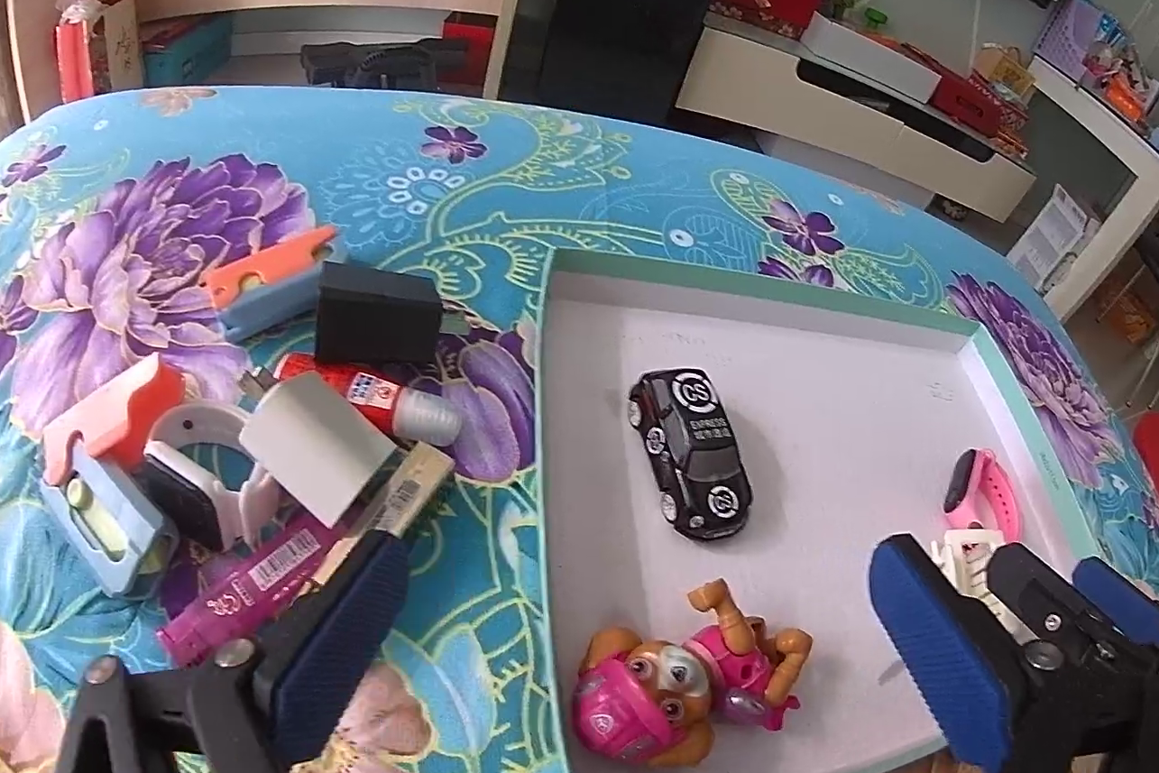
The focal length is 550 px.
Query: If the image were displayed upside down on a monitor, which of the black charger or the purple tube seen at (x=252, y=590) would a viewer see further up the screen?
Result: the purple tube
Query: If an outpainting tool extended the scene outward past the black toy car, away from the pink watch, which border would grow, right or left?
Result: left
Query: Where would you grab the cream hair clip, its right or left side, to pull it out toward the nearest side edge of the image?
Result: right
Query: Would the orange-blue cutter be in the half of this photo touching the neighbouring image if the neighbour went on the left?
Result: yes
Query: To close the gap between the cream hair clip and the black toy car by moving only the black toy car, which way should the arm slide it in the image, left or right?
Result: right
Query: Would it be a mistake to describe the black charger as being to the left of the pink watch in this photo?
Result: no
